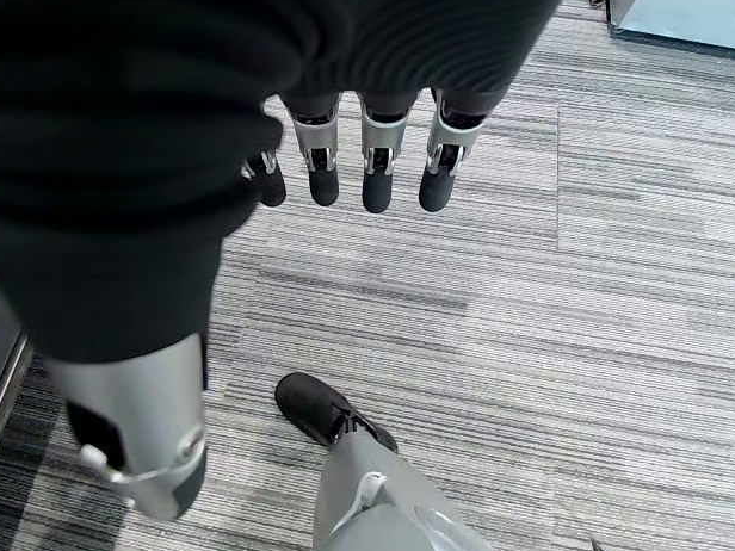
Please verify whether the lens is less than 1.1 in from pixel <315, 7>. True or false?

false

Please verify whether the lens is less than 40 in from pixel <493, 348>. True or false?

true

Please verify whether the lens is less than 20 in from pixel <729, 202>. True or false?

false

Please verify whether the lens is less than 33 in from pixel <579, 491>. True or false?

true

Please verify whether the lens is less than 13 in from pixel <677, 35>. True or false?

false

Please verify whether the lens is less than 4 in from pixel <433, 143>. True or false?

false

